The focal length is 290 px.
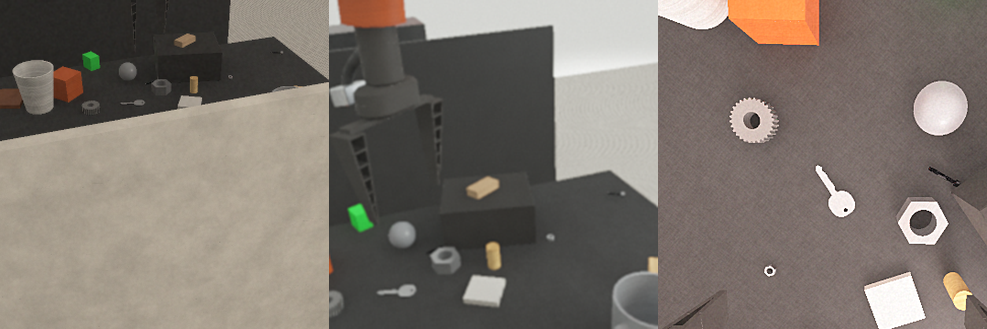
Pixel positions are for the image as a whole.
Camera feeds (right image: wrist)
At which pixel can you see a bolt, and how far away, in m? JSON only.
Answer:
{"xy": [945, 177], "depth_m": 0.245}

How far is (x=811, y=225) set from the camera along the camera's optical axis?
0.275 m

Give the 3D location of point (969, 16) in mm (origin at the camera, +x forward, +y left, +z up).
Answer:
(235, -125, 126)

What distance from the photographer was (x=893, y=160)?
256 millimetres

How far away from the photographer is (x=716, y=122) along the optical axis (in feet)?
0.920

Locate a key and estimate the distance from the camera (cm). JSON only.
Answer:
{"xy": [837, 197], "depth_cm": 26.4}

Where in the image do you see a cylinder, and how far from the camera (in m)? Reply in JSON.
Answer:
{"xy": [957, 289], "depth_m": 0.226}

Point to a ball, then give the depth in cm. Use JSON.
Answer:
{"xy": [940, 107], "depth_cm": 20.6}

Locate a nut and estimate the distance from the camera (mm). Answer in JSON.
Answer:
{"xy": [925, 232], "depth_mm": 245}

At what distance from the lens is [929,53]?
0.243 meters

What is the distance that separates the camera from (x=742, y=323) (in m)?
0.296

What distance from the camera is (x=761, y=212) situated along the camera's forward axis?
28.2 centimetres

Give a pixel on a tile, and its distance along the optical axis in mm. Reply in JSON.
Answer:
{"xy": [894, 302], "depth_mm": 260}

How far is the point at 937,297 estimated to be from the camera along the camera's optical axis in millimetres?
260

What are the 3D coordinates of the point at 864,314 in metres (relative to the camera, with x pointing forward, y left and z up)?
(0.274, -0.043, -0.152)

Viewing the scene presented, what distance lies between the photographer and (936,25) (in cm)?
24.1
